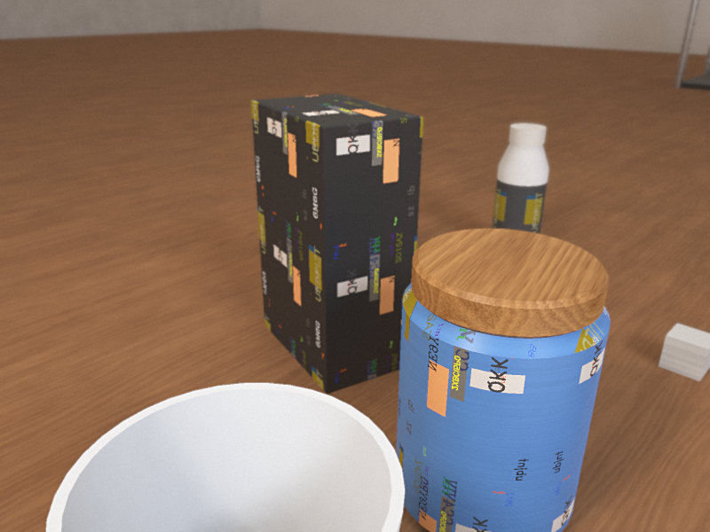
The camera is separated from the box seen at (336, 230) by 12.8 inches.
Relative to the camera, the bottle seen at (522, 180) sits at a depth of 20.6 inches.
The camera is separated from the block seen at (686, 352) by 14.9 inches.
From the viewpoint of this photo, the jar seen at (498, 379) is 8.6 inches away.
